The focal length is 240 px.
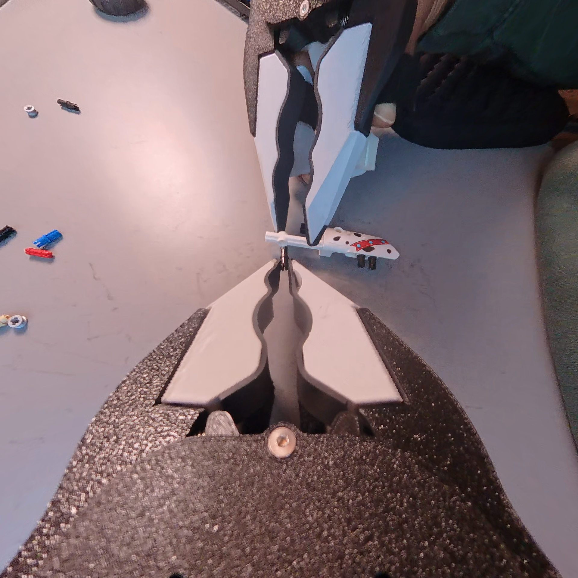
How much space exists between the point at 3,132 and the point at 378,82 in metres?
0.288

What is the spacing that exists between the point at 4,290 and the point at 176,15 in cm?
33.0

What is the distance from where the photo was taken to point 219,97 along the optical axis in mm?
231

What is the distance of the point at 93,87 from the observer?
8.75 inches

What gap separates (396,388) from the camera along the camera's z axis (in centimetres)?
6.8

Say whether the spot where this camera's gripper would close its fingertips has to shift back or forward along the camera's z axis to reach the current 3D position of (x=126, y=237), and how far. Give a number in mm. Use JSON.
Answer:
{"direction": "forward", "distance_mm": 22}

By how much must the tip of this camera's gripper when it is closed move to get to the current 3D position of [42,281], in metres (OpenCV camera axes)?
(-0.161, 0.009, 0.006)

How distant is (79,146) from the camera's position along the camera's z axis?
7.79 inches

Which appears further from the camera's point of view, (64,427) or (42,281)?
(42,281)

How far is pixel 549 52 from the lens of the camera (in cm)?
18.4

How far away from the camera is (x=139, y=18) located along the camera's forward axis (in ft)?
0.862

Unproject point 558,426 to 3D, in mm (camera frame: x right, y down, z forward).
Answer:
(169, 86, 152)

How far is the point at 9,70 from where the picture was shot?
0.724ft

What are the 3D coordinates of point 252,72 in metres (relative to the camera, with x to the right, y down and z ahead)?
(-0.022, -0.133, 0.149)

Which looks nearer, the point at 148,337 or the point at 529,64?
the point at 148,337

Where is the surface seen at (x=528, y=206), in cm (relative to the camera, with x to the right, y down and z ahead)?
(21.1, -7.3, 21.4)

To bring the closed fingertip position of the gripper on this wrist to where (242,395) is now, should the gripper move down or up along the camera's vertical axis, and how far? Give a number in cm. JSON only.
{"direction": "down", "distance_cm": 4.4}

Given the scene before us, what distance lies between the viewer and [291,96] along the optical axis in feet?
0.459

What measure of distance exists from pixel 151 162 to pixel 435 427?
9.67 inches

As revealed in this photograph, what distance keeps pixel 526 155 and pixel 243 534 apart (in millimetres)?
353

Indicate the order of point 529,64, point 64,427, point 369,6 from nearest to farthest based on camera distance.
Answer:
point 369,6 < point 64,427 < point 529,64

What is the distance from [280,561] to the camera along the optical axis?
0.038 meters

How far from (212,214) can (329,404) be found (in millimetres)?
164

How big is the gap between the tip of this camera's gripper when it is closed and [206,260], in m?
0.063

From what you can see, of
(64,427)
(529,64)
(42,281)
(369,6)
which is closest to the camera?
(369,6)

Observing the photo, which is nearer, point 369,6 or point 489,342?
point 369,6

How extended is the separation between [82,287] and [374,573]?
0.648ft
